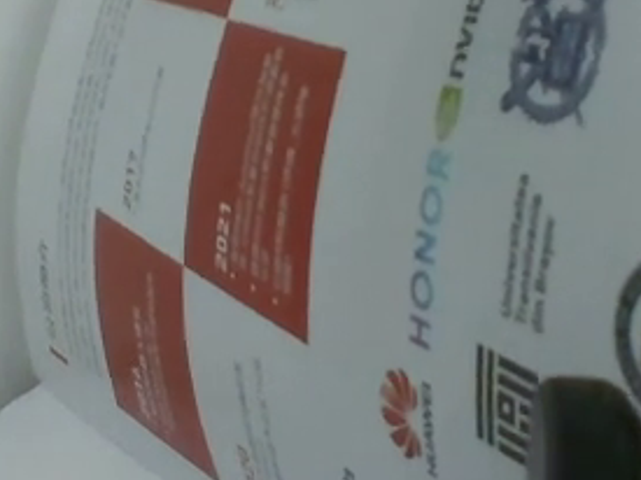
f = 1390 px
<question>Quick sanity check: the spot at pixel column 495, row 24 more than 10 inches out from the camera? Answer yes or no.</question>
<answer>no</answer>
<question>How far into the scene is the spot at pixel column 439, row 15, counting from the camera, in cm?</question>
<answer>approximately 22.0 centimeters</answer>
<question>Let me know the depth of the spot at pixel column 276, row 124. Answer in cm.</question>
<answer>approximately 25.8 centimeters</answer>
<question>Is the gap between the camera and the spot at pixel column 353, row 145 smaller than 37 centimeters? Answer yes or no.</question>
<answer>yes</answer>
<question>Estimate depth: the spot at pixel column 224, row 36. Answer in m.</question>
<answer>approximately 0.274 meters</answer>
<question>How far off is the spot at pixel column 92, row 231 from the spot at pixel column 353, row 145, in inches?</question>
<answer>approximately 3.8 inches</answer>
